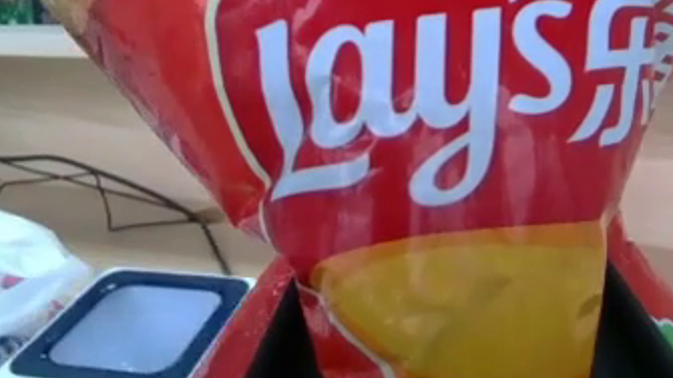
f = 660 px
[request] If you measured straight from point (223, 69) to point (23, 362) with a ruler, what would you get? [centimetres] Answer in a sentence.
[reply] The Euclidean distance from point (223, 69) to point (23, 362) measures 29.6 cm.
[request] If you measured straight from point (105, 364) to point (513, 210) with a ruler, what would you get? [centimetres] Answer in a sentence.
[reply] The Euclidean distance from point (105, 364) to point (513, 210) measures 28.4 cm.
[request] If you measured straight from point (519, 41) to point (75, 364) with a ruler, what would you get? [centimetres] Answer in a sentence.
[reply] The Euclidean distance from point (519, 41) to point (75, 364) measures 29.9 cm.
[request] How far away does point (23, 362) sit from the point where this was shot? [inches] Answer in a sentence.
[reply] The distance from the camera to point (23, 362) is 12.4 in.
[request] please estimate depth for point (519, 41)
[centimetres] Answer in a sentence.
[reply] Measured from the camera, point (519, 41) is 6.4 cm away.
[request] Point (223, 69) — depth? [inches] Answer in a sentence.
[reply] Point (223, 69) appears at a camera distance of 2.7 in.
